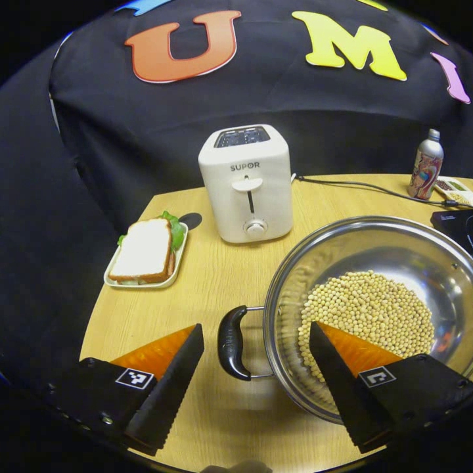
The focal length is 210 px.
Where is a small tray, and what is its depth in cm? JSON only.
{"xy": [166, 283], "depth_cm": 26.0}
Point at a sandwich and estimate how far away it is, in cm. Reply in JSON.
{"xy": [152, 242], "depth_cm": 29.1}
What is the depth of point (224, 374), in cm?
17.8
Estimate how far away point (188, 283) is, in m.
0.275
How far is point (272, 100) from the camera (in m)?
0.401
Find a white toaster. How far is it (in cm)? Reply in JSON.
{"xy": [245, 158], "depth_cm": 22.1}
